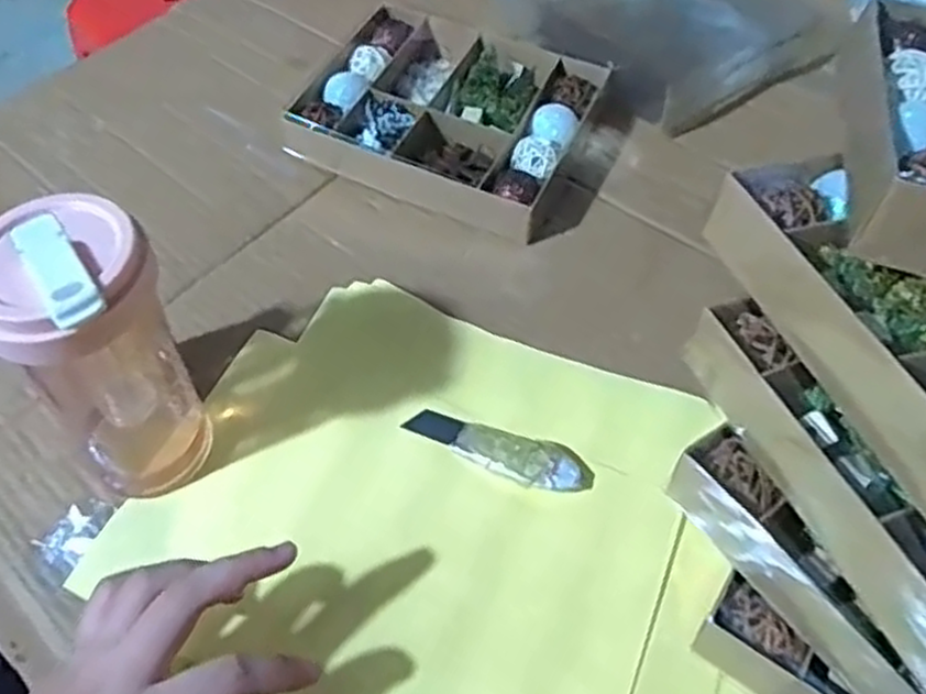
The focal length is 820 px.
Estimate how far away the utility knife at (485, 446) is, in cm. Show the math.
Edges: (400, 426), (594, 477)
Actual span across the line of sight ≈ 11.5 cm
Apparent span = √((594 - 400)² + (477 - 426)²) = 201 px
Distance from the camera = focal length × actual span / apparent span = 820 × 11.5 / 201 = 46.9 cm
